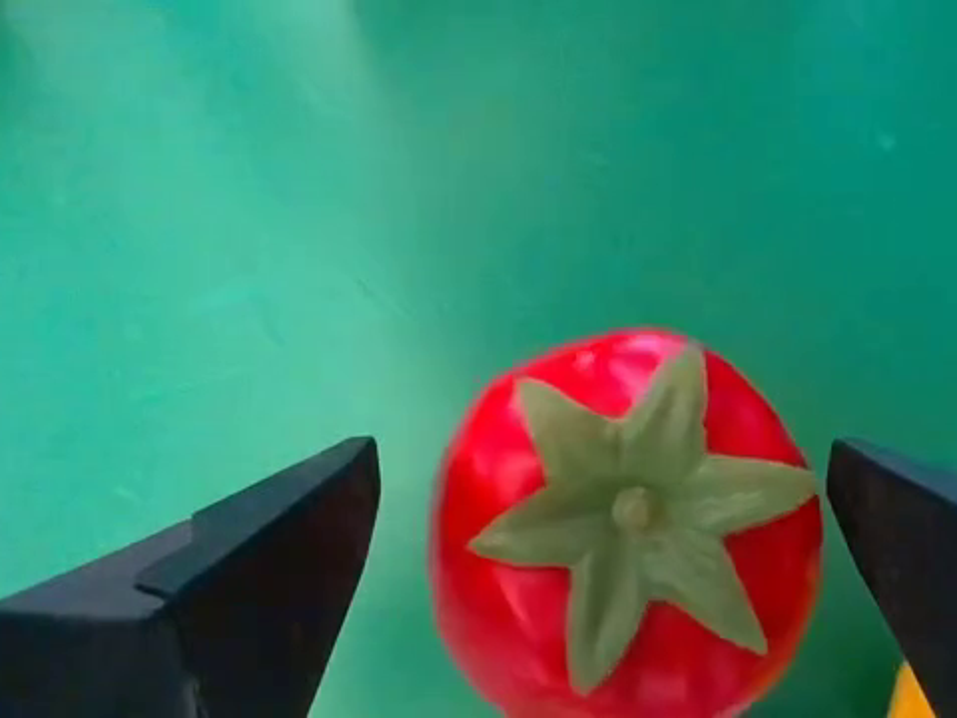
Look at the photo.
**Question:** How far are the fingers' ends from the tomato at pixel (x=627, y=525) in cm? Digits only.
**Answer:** 1.9

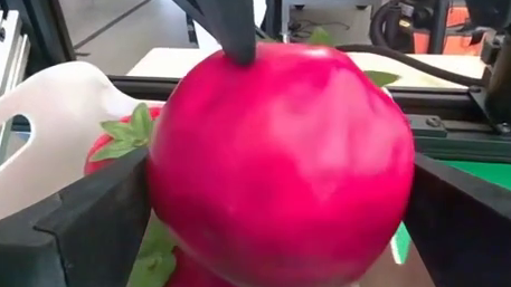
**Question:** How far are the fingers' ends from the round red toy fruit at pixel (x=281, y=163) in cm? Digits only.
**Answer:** 3.3

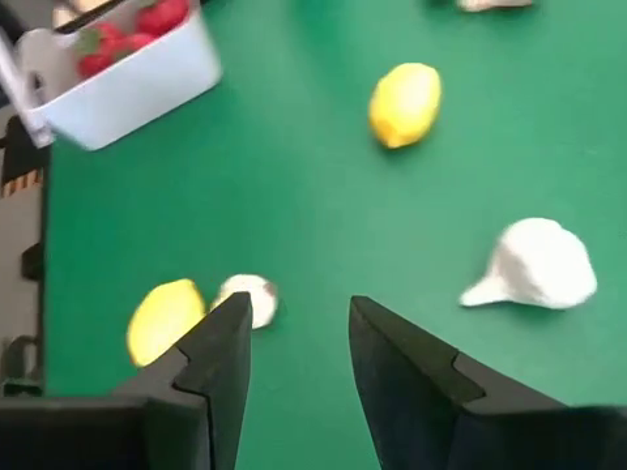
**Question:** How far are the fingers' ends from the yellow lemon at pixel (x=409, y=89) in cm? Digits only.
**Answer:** 26.7

